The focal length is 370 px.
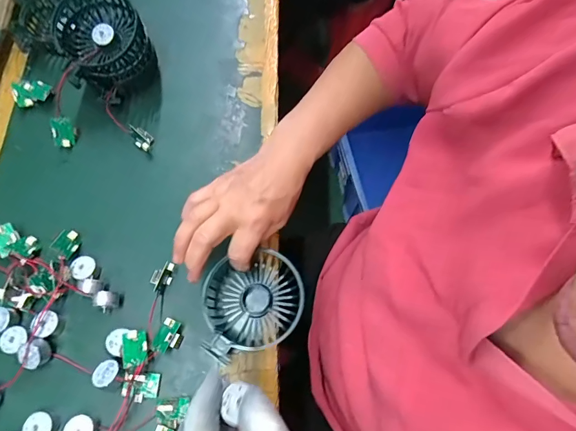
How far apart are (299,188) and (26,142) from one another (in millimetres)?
332

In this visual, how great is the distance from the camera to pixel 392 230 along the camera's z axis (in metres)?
0.31

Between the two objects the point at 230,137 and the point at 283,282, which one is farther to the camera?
the point at 230,137

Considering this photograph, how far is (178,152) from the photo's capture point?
413 millimetres

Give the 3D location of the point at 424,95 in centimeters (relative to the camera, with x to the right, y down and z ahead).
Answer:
(13.4, -11.7, 35.9)

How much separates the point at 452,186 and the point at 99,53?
0.40 metres

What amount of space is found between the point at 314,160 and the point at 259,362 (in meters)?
0.19

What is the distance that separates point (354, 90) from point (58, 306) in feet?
1.15

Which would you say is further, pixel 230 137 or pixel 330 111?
pixel 230 137

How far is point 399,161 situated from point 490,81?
2.588ft

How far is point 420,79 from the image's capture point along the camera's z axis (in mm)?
339

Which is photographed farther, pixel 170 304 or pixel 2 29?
pixel 2 29

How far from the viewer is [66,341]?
344 mm

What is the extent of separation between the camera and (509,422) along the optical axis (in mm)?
205

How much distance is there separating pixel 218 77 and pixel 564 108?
0.36 metres

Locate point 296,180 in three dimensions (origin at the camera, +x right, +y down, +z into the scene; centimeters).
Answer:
(0.8, -3.1, 32.8)

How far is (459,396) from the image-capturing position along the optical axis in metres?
0.23

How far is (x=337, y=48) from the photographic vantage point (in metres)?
1.13

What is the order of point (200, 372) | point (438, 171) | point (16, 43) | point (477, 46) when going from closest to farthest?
point (477, 46) → point (438, 171) → point (200, 372) → point (16, 43)

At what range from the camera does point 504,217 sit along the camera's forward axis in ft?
0.77

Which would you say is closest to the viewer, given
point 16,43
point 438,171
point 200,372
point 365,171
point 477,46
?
point 477,46

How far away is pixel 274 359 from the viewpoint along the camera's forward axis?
334mm

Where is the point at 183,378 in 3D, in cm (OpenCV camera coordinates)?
(-9.4, 14.7, 33.1)
